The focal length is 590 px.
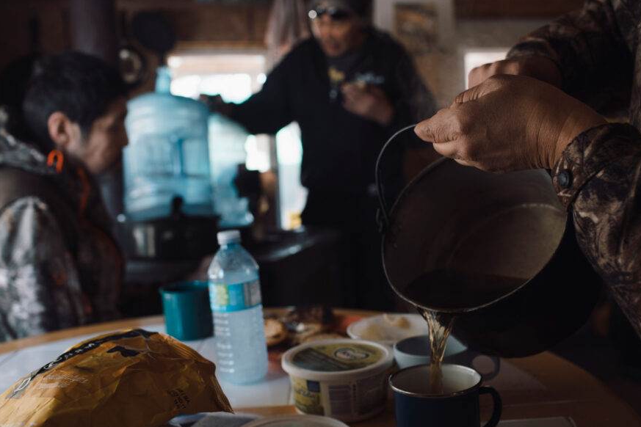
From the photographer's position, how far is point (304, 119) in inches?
115

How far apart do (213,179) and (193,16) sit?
6.92 feet

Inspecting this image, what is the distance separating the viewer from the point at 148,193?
3.50 metres

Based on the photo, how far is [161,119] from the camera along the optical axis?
3546 mm

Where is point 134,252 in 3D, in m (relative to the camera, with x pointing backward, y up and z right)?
(-2.30, -0.15, -0.73)

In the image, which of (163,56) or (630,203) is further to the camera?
(163,56)

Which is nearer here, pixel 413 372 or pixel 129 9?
pixel 413 372

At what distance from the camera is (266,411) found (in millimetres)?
988

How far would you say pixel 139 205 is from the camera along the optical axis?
3525mm

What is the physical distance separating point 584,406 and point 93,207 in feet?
5.08

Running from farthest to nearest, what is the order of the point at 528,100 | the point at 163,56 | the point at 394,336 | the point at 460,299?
the point at 163,56 > the point at 394,336 > the point at 460,299 > the point at 528,100

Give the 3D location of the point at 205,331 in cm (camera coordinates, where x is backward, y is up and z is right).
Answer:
(-133, -27, -26)

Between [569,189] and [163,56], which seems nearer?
[569,189]

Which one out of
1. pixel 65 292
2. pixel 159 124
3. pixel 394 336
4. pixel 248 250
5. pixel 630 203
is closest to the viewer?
pixel 630 203

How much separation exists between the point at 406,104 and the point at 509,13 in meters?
3.75

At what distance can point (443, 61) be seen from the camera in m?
5.39

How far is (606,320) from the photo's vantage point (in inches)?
142

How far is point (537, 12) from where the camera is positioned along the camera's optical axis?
585 centimetres

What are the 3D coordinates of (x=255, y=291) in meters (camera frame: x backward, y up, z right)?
(-1.15, -0.15, -0.13)

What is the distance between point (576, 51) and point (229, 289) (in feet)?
2.58

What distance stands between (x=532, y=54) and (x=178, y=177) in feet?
8.36

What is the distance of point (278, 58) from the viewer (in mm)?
4756

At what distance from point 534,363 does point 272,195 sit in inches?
132
